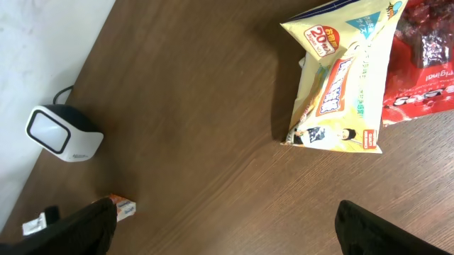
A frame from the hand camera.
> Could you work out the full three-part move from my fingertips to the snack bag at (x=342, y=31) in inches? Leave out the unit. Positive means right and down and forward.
[4.9, -2.5, 7.5]
